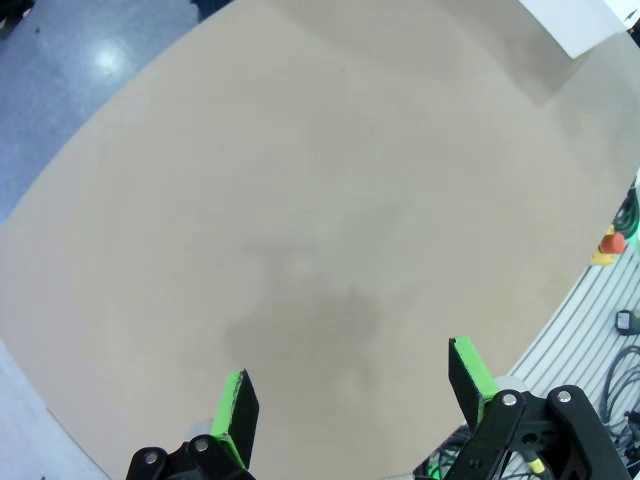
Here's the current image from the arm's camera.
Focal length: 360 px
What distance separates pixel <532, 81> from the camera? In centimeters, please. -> 43.1 centimeters
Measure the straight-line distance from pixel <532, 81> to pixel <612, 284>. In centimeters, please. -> 44.3 centimeters
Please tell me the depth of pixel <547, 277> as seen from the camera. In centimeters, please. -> 41.8 centimeters
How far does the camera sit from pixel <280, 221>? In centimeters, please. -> 39.3 centimeters
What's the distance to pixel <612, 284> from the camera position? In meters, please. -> 0.565 meters
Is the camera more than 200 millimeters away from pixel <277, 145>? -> yes
